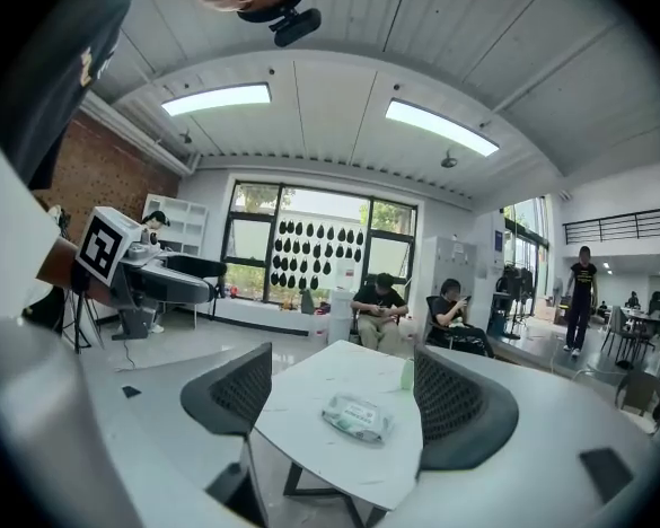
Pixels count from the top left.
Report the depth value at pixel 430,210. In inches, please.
109.0
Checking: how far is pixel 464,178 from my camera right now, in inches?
84.3
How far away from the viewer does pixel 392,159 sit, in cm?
219.6
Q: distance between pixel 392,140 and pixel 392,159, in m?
0.418
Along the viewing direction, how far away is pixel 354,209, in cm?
303.1
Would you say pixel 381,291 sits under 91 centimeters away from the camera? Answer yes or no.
no
